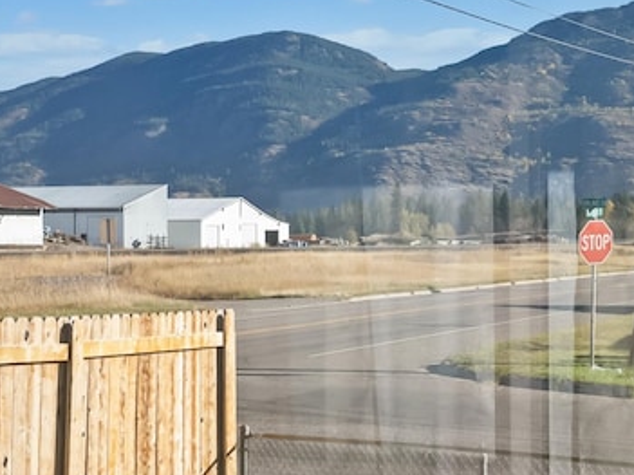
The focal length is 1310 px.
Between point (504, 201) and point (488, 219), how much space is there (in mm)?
600

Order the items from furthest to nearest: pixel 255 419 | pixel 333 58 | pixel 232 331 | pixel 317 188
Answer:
pixel 333 58 > pixel 317 188 > pixel 255 419 > pixel 232 331

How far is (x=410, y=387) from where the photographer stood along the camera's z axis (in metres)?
17.5

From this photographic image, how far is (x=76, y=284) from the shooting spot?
63.4 feet

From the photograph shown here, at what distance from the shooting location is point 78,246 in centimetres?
2107

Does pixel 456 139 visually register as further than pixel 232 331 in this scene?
Yes

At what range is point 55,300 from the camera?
59.4ft

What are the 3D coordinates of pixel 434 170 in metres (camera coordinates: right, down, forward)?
(2.37, -1.35, 26.38)

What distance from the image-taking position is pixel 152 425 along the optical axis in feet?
27.8

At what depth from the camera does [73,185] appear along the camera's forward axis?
25.6 meters

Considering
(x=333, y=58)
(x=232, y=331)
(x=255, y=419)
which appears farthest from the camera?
(x=333, y=58)

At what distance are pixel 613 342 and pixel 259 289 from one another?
8.13 m

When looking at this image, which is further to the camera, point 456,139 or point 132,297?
point 456,139

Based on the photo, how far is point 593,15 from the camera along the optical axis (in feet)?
72.8

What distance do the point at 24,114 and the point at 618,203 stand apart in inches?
706

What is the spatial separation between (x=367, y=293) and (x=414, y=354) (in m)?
8.02

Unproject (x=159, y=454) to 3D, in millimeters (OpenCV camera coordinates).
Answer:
(-1024, 1412, 8552)

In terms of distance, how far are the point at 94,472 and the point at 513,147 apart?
19290mm

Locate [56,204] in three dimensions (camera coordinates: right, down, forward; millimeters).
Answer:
(-4431, -555, 22320)

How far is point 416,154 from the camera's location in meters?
27.1

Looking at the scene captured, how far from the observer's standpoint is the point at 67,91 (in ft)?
118

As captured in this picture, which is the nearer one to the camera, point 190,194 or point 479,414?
point 479,414

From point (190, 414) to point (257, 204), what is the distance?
1661 cm
